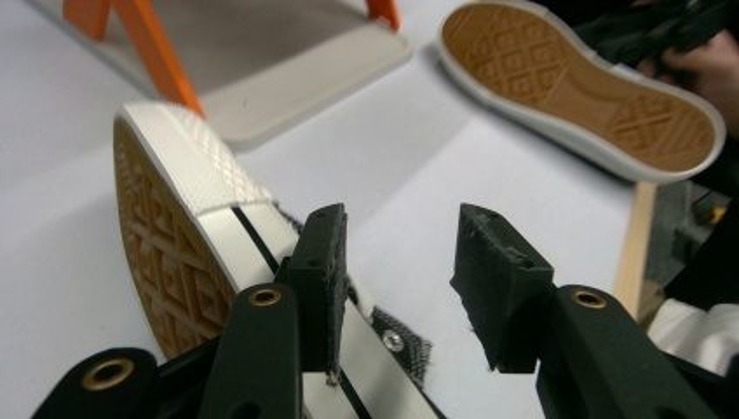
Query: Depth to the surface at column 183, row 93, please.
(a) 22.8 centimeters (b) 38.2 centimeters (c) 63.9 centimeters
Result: (a)
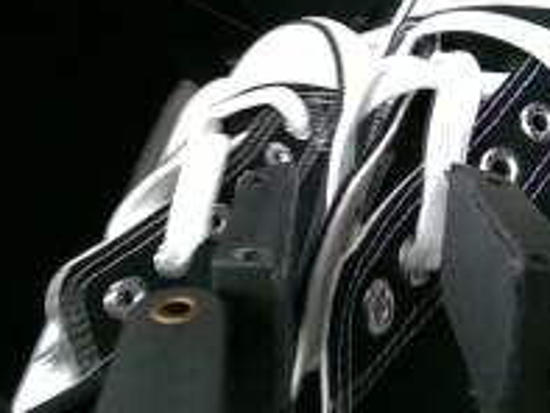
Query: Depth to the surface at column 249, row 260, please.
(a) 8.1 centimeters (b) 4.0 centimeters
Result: (a)
